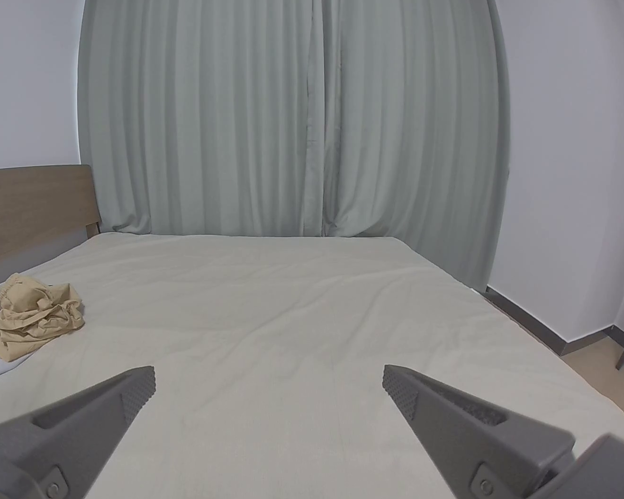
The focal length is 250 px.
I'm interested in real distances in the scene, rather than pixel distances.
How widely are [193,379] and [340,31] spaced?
1693 mm

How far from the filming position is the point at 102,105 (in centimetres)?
101.8

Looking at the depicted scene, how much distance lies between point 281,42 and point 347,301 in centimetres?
138.9

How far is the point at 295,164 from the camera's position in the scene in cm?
138.6

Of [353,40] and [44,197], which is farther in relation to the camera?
[353,40]

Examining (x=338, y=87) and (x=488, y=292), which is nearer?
(x=338, y=87)

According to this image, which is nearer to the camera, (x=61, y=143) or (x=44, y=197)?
(x=44, y=197)

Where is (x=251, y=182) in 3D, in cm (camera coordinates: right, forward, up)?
(-34.2, 135.3, 38.9)

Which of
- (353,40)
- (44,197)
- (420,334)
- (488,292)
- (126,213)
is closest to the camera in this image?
(420,334)

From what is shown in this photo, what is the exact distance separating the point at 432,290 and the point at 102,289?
117.2 centimetres

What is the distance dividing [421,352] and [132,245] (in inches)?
54.21

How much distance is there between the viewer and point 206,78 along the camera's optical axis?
114.2 cm

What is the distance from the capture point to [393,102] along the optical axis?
127.6 cm

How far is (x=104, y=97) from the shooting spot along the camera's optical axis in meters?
1.008

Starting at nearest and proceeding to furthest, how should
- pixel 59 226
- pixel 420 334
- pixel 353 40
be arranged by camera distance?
pixel 420 334
pixel 59 226
pixel 353 40

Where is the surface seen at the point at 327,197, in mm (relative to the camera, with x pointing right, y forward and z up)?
(96, 1449, 305)

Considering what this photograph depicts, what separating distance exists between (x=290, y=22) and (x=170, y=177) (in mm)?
1189

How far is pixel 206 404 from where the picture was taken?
356 millimetres

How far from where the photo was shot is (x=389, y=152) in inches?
53.64

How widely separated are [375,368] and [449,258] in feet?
4.596

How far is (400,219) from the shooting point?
1.536 metres

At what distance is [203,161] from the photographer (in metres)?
1.310

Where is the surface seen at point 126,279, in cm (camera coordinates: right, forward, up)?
(-68.0, 74.6, -11.6)
